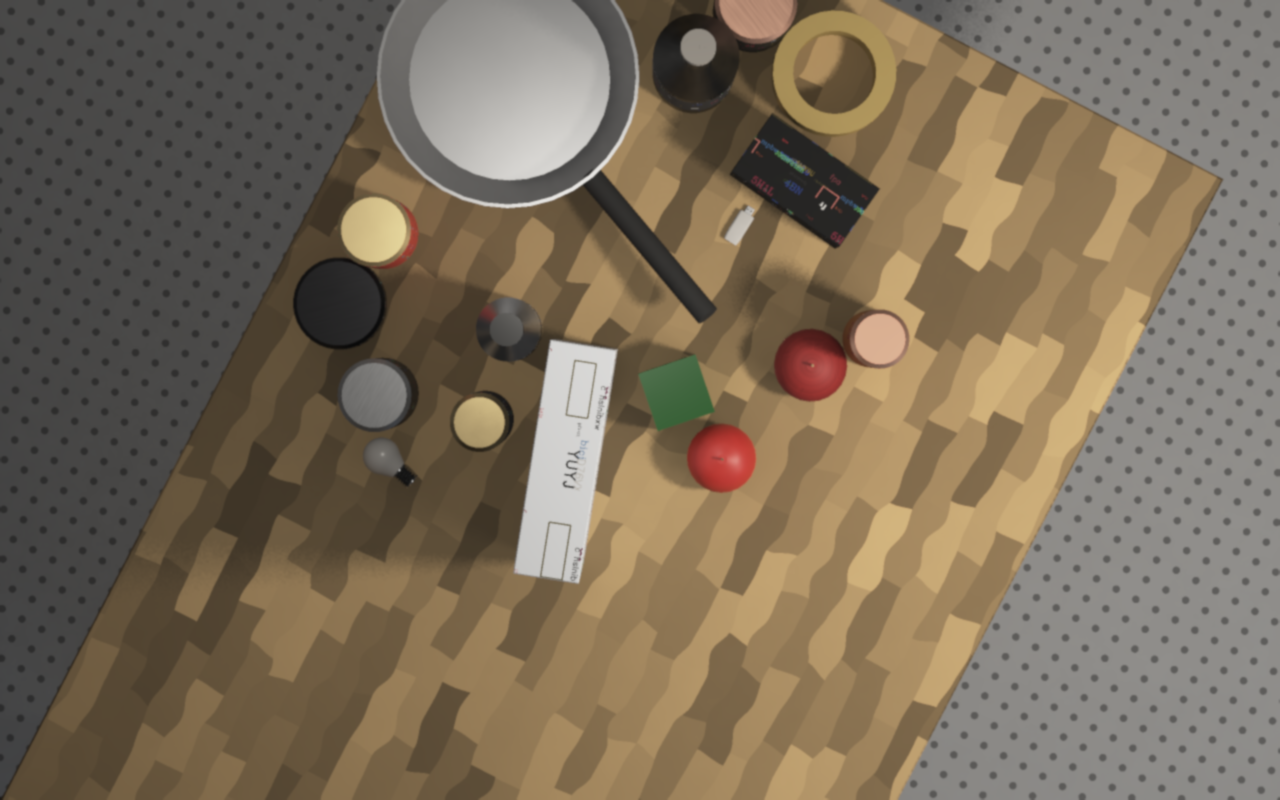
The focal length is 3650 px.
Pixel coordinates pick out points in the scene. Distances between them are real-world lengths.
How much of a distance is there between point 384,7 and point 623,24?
2.822 feet

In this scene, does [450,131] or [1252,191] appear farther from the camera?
[1252,191]

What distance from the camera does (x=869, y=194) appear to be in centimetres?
330.8

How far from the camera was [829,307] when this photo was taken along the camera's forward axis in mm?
3387

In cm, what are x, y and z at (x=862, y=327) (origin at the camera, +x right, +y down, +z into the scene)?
(19.8, -6.5, 325.4)

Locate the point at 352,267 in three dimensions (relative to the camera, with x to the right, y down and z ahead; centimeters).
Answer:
(-26.4, -12.2, 335.2)

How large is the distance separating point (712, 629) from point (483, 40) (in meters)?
0.586

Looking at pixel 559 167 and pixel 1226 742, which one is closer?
pixel 559 167

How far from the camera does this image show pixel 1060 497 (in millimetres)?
4157

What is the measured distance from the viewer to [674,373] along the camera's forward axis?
333.3 centimetres

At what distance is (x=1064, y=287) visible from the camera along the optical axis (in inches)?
133.35

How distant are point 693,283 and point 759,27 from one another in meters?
0.240

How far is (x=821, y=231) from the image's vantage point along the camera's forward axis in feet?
10.855

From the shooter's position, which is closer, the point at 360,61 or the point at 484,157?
the point at 484,157

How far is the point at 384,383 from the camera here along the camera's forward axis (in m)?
3.266

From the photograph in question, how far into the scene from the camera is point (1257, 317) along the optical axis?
13.628 ft

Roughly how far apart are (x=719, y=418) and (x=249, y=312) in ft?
3.054
